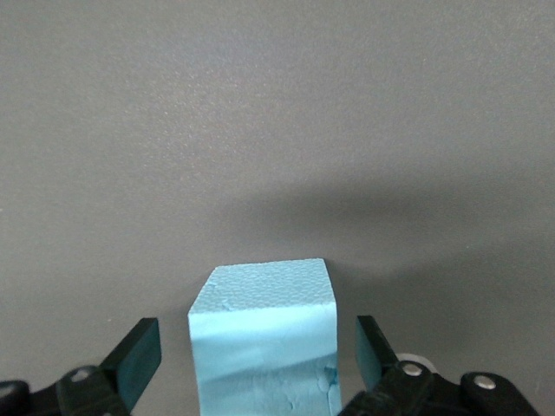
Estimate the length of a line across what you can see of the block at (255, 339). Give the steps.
Actual size ≈ 5.5 cm
Endpoints: (192, 343), (336, 336)
Size in the image = √((336 - 192)² + (343 - 336)²) = 144 px
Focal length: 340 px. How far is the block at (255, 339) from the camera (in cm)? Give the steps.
Depth = focal length · actual size / size in the image = 340 · 5.5 / 144 = 13.0 cm
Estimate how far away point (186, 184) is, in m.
0.18
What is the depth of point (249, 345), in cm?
12.6
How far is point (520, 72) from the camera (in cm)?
16.6
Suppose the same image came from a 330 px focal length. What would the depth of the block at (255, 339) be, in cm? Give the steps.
Depth = focal length · actual size / size in the image = 330 · 5.5 / 144 = 12.6 cm
